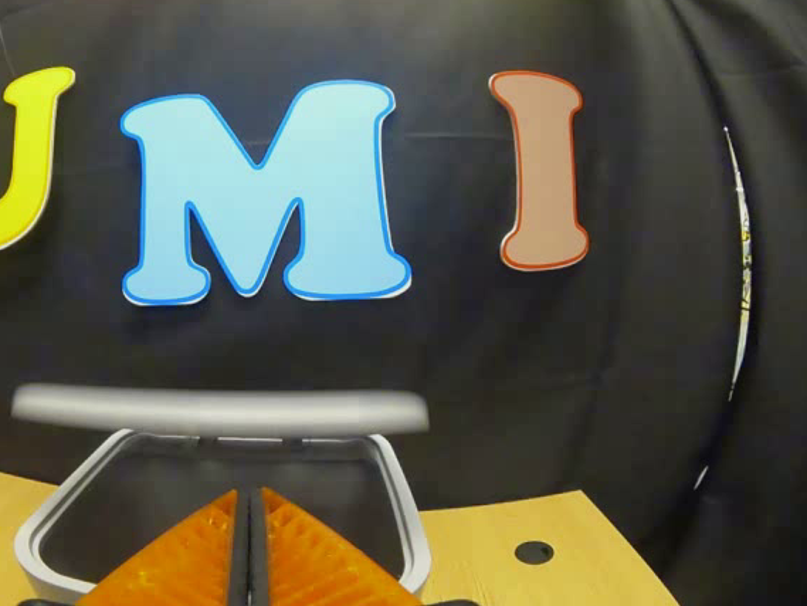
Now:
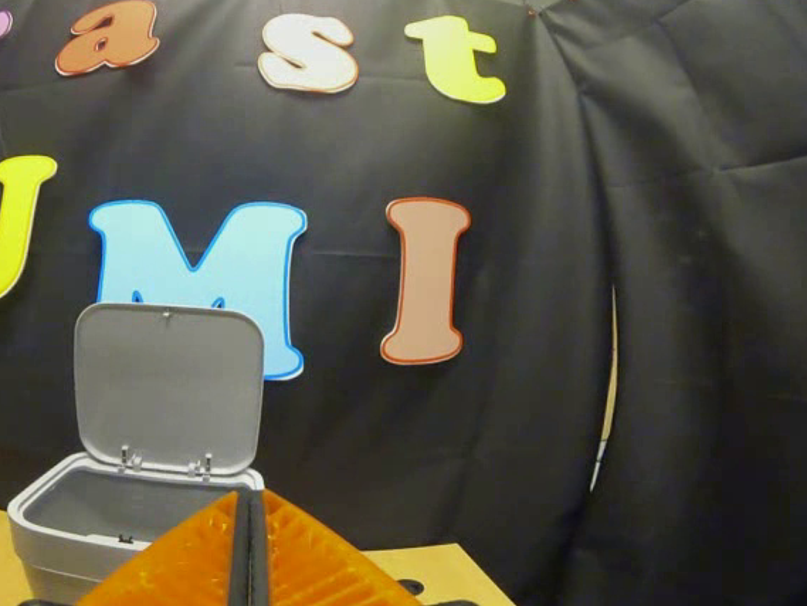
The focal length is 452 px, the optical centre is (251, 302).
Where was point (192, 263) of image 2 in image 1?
[256, 159]
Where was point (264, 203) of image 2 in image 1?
[337, 82]
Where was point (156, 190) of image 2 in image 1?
[199, 83]
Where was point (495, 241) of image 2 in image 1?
[609, 129]
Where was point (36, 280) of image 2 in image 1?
[66, 206]
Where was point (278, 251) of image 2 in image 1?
[364, 136]
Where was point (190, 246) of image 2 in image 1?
[251, 139]
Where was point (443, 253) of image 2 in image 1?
[559, 135]
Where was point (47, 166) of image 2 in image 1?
[63, 77]
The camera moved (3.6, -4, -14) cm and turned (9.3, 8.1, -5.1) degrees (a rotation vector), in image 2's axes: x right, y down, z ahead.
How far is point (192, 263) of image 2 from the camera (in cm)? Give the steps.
In image 1: (256, 159)
Lens distortion: too large to triangulate
Depth ≈ 67.5 cm
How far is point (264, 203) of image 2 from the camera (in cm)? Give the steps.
In image 1: (337, 82)
Lens distortion: too large to triangulate
Depth ≈ 68.1 cm
